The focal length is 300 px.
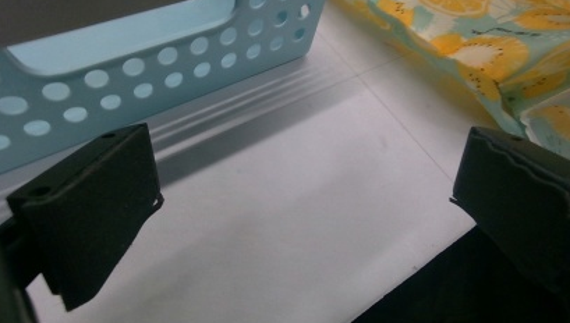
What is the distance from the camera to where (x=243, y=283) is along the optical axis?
125 millimetres

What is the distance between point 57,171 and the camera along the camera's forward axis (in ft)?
0.202

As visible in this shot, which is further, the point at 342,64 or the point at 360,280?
the point at 342,64

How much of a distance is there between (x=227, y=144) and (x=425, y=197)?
0.106 metres

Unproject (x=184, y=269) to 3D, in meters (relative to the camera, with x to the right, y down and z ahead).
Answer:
(-0.042, 0.045, 0.125)

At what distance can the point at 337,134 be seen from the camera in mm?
169

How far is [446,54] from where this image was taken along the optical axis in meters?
0.185

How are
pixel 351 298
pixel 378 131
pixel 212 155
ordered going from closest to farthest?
pixel 351 298 → pixel 212 155 → pixel 378 131

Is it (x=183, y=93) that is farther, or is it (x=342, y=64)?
(x=342, y=64)

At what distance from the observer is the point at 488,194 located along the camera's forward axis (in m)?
0.076

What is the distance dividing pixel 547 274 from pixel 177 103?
15.8 centimetres

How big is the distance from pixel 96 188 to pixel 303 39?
0.147 metres

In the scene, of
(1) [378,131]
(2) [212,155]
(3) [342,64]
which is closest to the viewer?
(2) [212,155]

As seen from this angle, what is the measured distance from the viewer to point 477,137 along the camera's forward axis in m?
0.078

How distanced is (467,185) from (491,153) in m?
0.012

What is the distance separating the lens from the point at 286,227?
139 mm

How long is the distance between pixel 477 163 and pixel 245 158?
0.103 m

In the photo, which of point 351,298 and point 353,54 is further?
point 353,54

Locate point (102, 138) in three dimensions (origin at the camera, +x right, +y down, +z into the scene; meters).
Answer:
(-0.045, -0.006, 0.075)

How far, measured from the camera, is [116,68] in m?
0.120

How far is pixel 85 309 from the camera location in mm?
113

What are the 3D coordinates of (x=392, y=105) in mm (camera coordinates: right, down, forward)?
(65, -34, 184)

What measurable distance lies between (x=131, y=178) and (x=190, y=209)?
65mm
